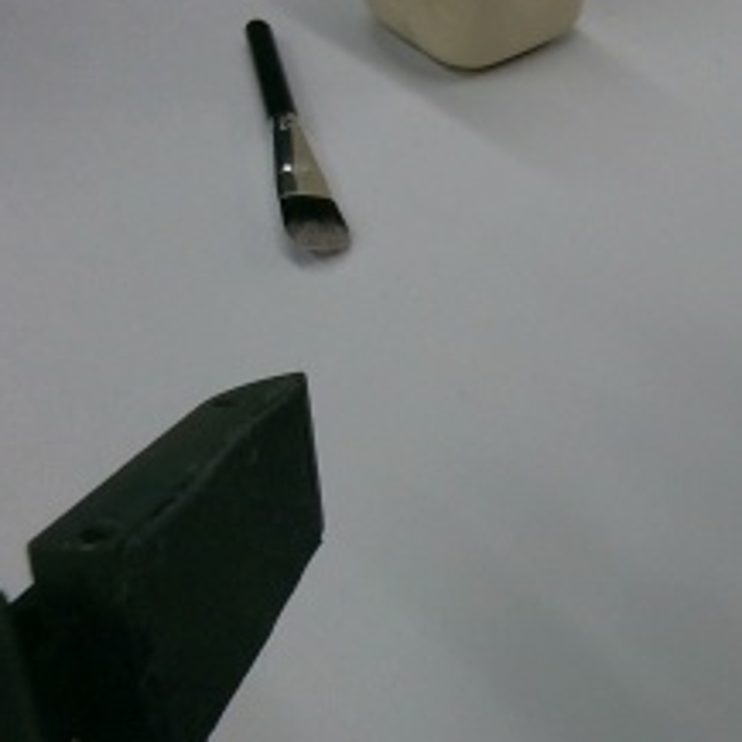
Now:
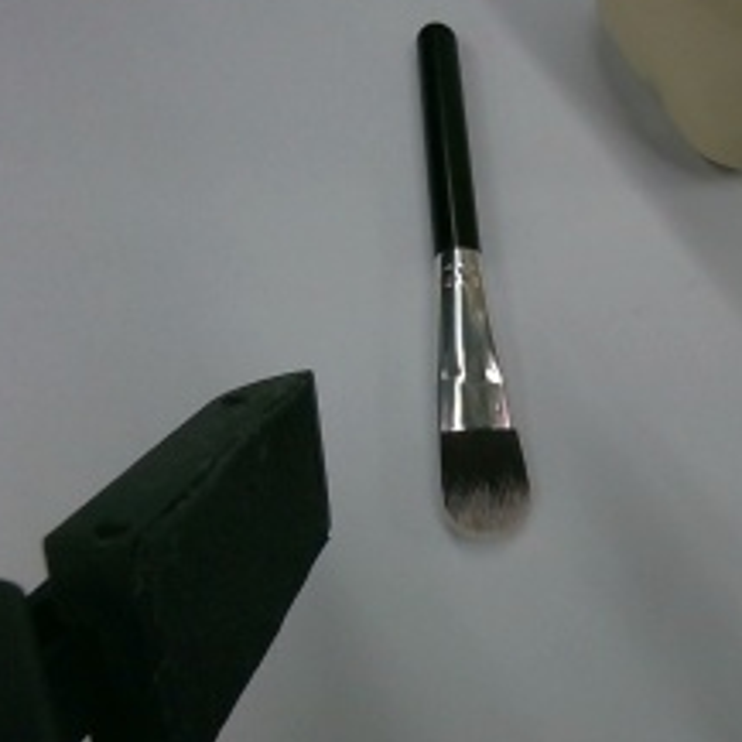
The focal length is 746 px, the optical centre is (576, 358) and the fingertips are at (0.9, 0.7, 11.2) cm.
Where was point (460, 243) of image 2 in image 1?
[283, 110]
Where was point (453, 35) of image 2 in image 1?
[269, 27]
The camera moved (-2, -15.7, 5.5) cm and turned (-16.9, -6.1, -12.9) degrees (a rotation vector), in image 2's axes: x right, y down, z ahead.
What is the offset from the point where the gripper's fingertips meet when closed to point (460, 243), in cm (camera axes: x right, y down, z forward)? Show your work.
In image 1: (283, 110)
Lens distortion: small
Corrected for the turn = (283, 110) rotated by (16.9, 6.1, 12.9) degrees = (427, -217)
Parallax in y = -217 - 243 = -460 px
Pixels from centre = -217 - 358 = -575 px
Depth = (focal length * move down - pixels from centre * move ahead) / parallax = (746 * (-15.7) - (-575) * 5.5) / (-460) = (-11712.2 - (-3162.5)) / (-460) = -8549.7 / (-460) = 18.6 cm
Right of the camera = (x - centre x) * depth / focal length = (460 - 576) * 18.6 / 746 = -2.9 cm
Down from the camera = (y - centre y) * depth / focal length = (243 - 358) * 18.6 / 746 = -2.9 cm
From the fingertips = (right, down, depth) - fingertips = (-2.9, -2.9, 18.6) - (0.9, 0.7, 11.2) = (-3.8, -3.6, 7.4) cm
Would closing now pinch that exact spot? no
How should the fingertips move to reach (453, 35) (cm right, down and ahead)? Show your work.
In image 1: (269, 27)
Lens distortion: small
Corrected for the turn = (269, 27) rotated by (16.9, 6.1, 12.9) degrees = (425, -334)
Parallax in y = -334 - 35 = -369 px
Pixels from centre = -334 - 358 = -692 px
Depth = (focal length * move down - pixels from centre * move ahead) / parallax = (746 * (-15.7) - (-692) * 5.5) / (-369) = (-11712.2 - (-3806)) / (-369) = -7906.2 / (-369) = 21.4 cm
Right of the camera = (x - centre x) * depth / focal length = (453 - 576) * 21.4 / 746 = -3.5 cm
Down from the camera = (y - centre y) * depth / focal length = (35 - 358) * 21.4 / 746 = -9.3 cm
From the fingertips = (right, down, depth) - fingertips = (-3.5, -9.3, 21.4) - (0.9, 0.7, 11.2) = (-4.4, -10.0, 10.2) cm
Would closing now pinch that exact spot? no
